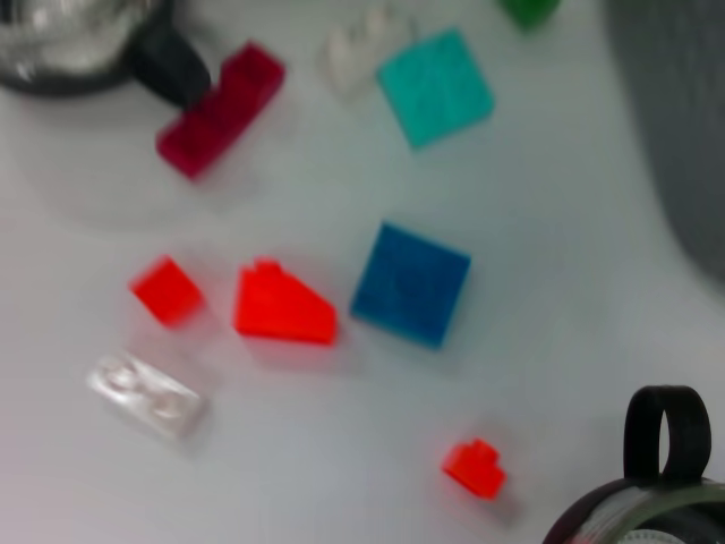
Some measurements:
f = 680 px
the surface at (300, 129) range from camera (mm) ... 238
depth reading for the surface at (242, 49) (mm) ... 231
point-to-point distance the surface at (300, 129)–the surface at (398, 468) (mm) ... 118
